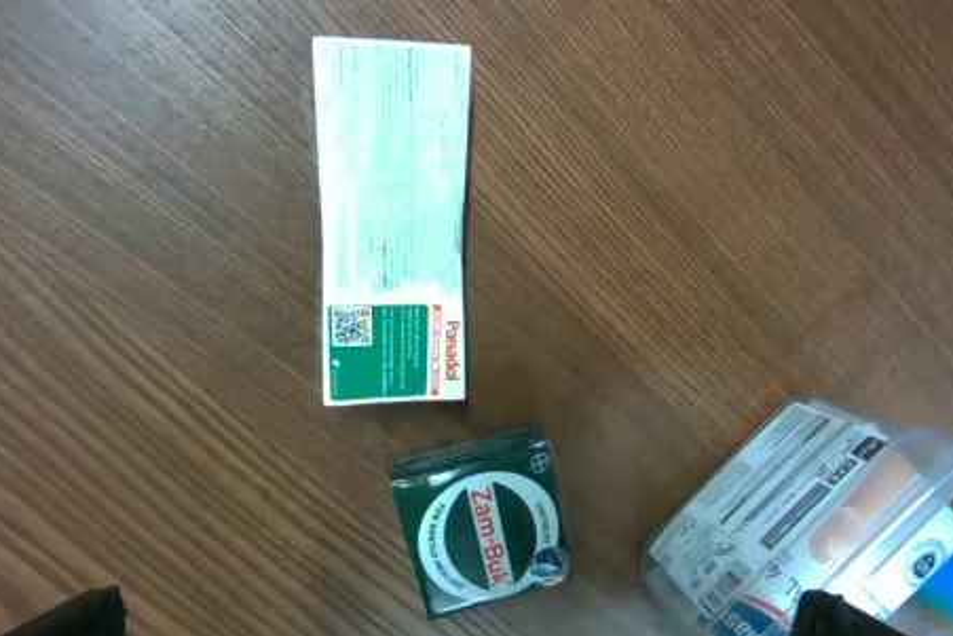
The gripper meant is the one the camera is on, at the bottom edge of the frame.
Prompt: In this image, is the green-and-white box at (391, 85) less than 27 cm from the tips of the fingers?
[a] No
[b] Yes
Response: [b]

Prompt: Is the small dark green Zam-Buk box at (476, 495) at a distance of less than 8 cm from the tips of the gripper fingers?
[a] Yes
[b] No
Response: [b]

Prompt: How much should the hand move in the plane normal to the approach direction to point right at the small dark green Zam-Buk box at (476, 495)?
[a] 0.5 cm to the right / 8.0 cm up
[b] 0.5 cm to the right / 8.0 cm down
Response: [b]

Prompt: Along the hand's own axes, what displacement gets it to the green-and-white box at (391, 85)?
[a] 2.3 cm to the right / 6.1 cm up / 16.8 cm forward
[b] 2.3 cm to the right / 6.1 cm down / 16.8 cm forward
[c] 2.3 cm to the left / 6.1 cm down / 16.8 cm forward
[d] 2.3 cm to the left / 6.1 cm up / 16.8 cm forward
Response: [d]

